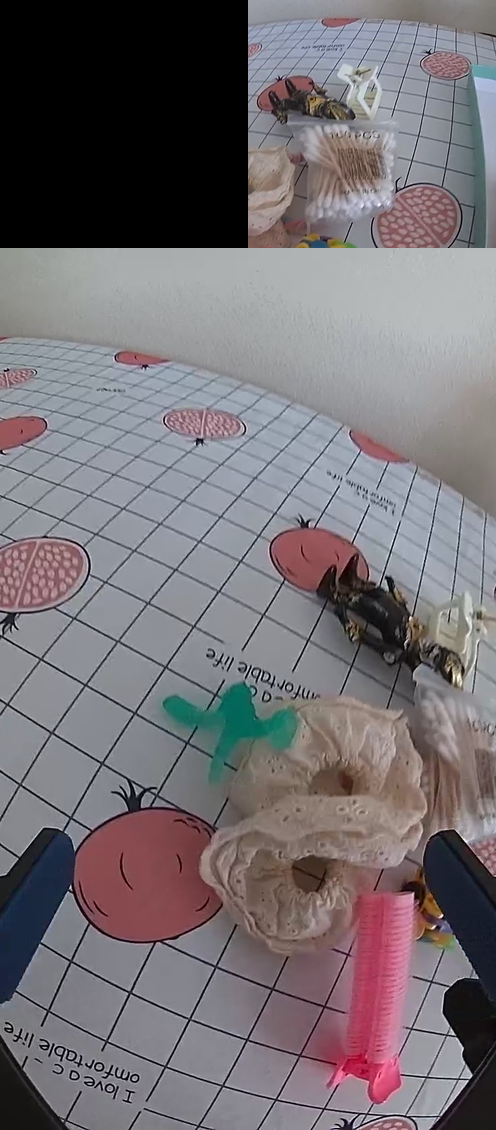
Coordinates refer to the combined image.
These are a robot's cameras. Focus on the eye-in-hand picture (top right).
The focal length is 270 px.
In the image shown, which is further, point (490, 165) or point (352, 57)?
point (352, 57)

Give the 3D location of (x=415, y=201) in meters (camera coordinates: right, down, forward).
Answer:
(0.034, 0.056, 0.190)

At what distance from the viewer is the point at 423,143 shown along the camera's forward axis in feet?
0.754

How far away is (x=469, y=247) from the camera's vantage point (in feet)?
0.532

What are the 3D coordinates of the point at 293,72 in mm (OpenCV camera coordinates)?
(-98, -70, 331)

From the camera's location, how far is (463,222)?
176 mm

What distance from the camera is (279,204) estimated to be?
0.517ft

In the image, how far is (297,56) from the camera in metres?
0.361

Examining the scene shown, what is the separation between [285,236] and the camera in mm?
168

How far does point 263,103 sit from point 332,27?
0.196 meters

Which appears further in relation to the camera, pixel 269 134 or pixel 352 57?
pixel 352 57

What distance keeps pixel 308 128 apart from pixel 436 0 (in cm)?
37.5

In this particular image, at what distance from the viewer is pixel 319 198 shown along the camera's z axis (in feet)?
0.522

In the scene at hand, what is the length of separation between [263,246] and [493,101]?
0.842ft

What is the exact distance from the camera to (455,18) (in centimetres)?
44.6

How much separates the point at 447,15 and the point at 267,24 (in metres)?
0.336

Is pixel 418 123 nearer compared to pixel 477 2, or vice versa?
pixel 418 123
